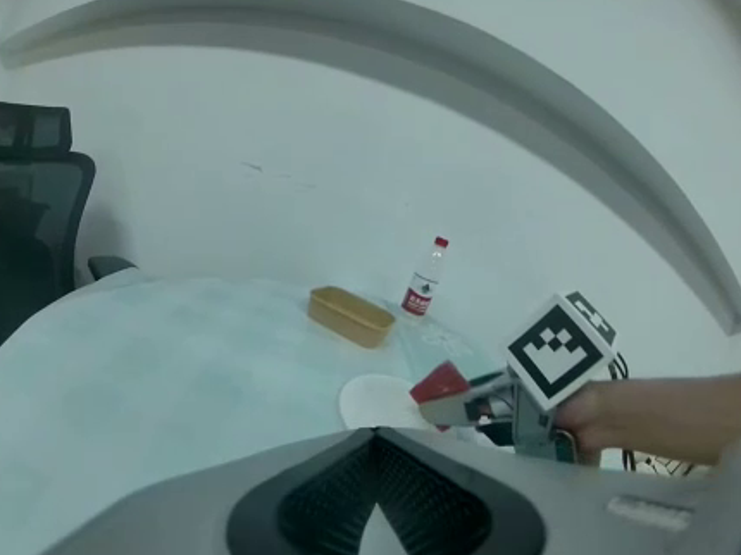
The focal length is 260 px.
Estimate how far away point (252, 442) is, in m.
0.211
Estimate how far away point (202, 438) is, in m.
0.192
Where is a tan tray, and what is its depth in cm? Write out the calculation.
Position in the image: (354, 324)
Edges: (310, 296), (384, 333)
Span in the image = √((384 − 310)² + (333 − 296)²) = 83 px
Physical span ≈ 15.0 cm
Distance from the camera = focal length × physical span / span in the image = 260 × 15.0 / 83 = 47.0 cm
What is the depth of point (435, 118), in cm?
61.1
